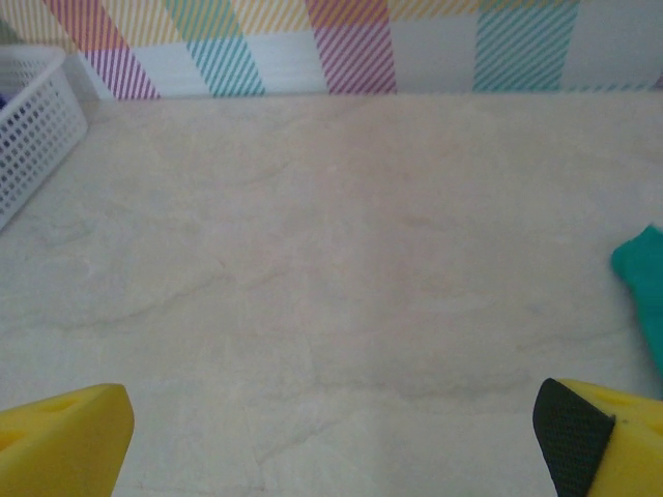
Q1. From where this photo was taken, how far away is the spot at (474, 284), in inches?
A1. That's 12.9 inches.

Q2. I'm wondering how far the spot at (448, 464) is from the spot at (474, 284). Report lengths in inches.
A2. About 5.3 inches apart.

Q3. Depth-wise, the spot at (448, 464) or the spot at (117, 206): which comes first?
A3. The spot at (448, 464).

